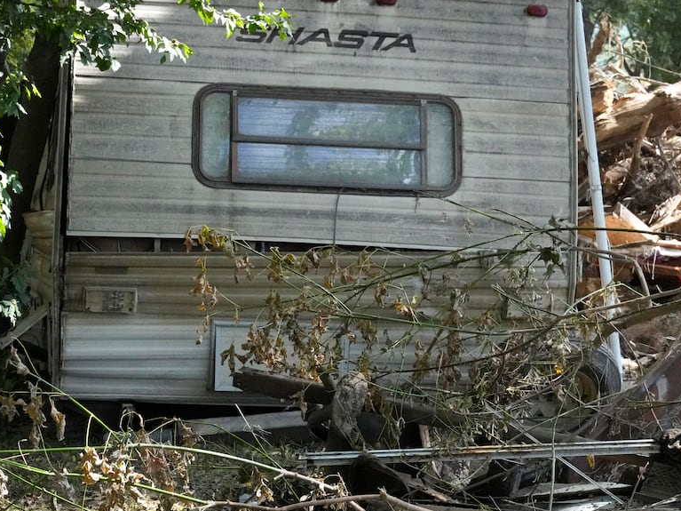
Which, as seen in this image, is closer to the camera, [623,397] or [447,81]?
[623,397]

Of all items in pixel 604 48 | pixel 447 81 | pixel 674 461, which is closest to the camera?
pixel 674 461

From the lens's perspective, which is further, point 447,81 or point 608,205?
point 608,205

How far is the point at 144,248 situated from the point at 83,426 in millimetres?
1448

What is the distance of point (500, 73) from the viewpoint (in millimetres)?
8145

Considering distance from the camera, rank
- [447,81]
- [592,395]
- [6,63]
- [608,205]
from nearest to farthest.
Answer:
[592,395] → [6,63] → [447,81] → [608,205]

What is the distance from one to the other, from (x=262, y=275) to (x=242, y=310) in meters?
0.32

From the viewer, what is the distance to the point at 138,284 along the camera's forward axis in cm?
795

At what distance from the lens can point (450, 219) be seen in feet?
26.0

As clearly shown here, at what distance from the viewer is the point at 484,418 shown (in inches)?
186

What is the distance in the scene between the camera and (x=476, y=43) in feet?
26.8

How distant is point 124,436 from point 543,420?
1.49 metres

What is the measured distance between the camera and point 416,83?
8.11 m

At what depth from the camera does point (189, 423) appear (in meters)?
5.62

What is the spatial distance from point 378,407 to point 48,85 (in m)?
5.53

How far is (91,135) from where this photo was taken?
7980mm

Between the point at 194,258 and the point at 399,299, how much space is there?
2.88m

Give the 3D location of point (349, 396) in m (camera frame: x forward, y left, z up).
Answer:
(4.88, -0.03, -0.51)

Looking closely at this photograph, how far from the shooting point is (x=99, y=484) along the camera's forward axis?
4.17 meters

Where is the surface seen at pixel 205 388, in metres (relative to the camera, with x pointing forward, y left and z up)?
(8.01, 0.78, -0.78)

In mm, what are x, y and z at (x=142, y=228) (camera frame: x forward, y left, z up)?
(7904, 1128, 154)

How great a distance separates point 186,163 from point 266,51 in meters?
0.83

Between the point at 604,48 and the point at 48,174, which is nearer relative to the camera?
the point at 48,174
